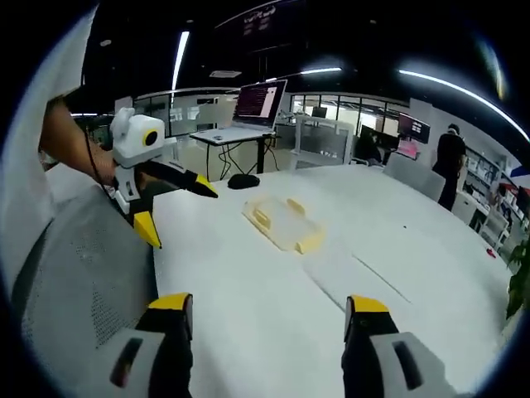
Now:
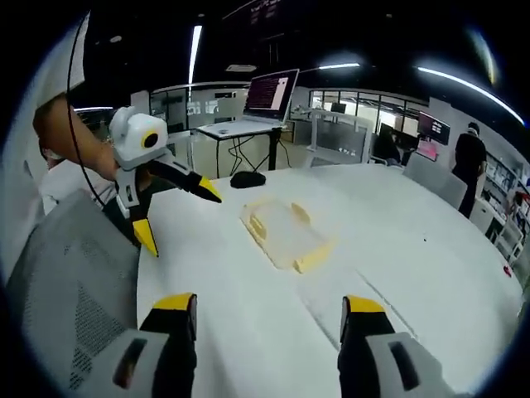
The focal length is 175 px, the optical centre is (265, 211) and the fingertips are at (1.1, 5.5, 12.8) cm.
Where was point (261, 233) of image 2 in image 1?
[265, 223]
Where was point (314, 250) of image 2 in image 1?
[311, 236]
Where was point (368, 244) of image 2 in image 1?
[358, 231]
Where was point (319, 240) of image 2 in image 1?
[315, 228]
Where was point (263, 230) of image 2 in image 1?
[268, 221]
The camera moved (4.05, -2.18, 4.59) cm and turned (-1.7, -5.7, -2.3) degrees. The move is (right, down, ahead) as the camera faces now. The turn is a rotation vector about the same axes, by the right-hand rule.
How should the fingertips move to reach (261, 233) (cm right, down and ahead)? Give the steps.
Match in image 1: (265, 223)
Lens distortion: small
With the camera's turn undone = (265, 223) rotated by (1.7, 5.7, 2.3) degrees = (282, 218)
Disparity in x = 282 − 261 = 21 px
Pixels from centre = 282 − 265 = 17 px
Depth = (focal length × move right − pixels from centre × move ahead) ÷ disparity = (175 × 4.05 − 17 × 4.59) ÷ 21 = (708.75 − 78.03) ÷ 21 = 630.72 ÷ 21 = 30.0 cm
Right of the camera = (x − centre x) × depth ÷ focal length = (261 − 265) × 30.0 ÷ 175 = -0.7 cm
Down from the camera = (y − centre y) × depth ÷ focal length = (233 − 211) × 30.0 ÷ 175 = 3.8 cm
From the fingertips = (right, down, depth) − fingertips = (-0.7, 3.8, 30.0) − (1.1, 5.5, 12.8) = (-1.8, -1.7, 17.2) cm
Would closing now pinch that exact spot? no
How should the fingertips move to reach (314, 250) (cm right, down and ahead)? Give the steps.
Match in image 1: (311, 236)
Lens distortion: too large to triangulate
Depth by eye ≈ 28.0 cm
Right of the camera ≈ 8.1 cm
Down from the camera ≈ 6.5 cm
From the fingertips = (right, down, depth) − fingertips = (8.1, 6.5, 28.0) − (1.1, 5.5, 12.8) = (7.0, 1.0, 15.2) cm
Would closing now pinch that exact spot? no
